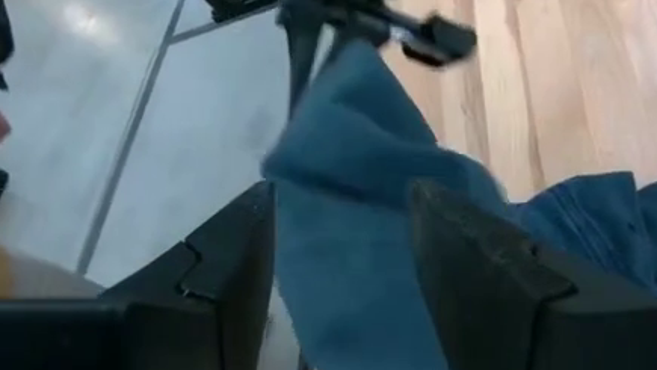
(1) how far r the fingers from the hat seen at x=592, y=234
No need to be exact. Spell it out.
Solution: Three hundred thirty-nine millimetres.
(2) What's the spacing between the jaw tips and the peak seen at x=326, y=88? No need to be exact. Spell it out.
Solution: One hundred forty-three millimetres.
